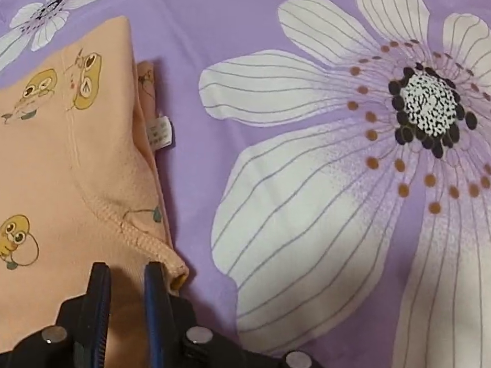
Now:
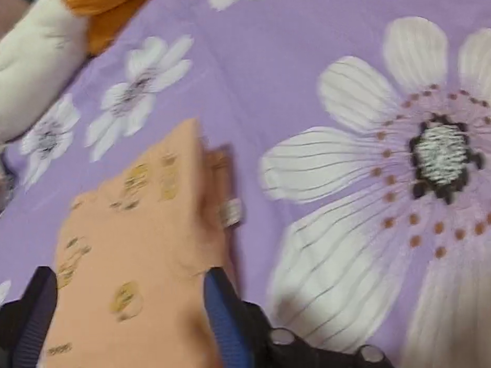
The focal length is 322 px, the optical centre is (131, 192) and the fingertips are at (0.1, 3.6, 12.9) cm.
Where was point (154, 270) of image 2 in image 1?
[57, 202]
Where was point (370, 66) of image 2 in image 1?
[341, 9]
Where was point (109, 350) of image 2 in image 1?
out of view
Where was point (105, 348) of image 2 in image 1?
out of view
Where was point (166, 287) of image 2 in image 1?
[73, 223]
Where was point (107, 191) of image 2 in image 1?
out of view
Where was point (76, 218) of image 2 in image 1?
out of view
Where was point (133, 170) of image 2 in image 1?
[35, 76]
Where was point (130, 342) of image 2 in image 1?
[24, 300]
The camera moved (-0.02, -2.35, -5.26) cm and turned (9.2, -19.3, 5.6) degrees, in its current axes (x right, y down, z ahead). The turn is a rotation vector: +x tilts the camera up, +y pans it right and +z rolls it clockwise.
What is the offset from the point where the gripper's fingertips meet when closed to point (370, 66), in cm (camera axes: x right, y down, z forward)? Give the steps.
Same point in image 1: (341, 9)
Lens distortion: too large to triangulate
Depth ≈ 17.2 cm
Right of the camera ≈ 17.4 cm
Down from the camera ≈ -9.2 cm
From the fingertips = (right, down, depth) - fingertips = (17.4, -9.2, 17.2) - (0.1, 3.6, 12.9) = (17.3, -12.8, 4.3) cm
Is that point where the fingertips would close? no
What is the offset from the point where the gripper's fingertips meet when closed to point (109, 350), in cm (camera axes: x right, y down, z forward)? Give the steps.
Same point in image 1: out of view, so can't triangulate
Depth ≈ 19.2 cm
Right of the camera ≈ -1.5 cm
Down from the camera ≈ 10.4 cm
From the fingertips = (right, down, depth) - fingertips = (-1.5, 10.4, 19.2) - (0.1, 3.6, 12.9) = (-1.6, 6.8, 6.3) cm
Is that point where the fingertips would close? no
